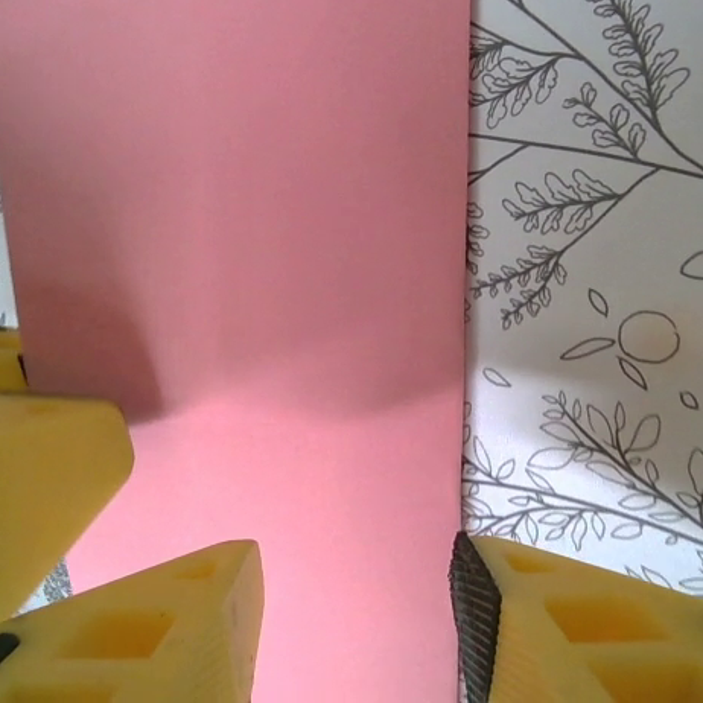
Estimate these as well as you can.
> Would the tool's pointing direction hit within 0.021 m of the paper @ (652, 405)? Return a boolean.
False
> Where's the pink sheet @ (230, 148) relative to the claw, left or right?
Left.
> How much approach distance remains between the fingertips and the pink sheet? A rough figure will do.
0.05 m.
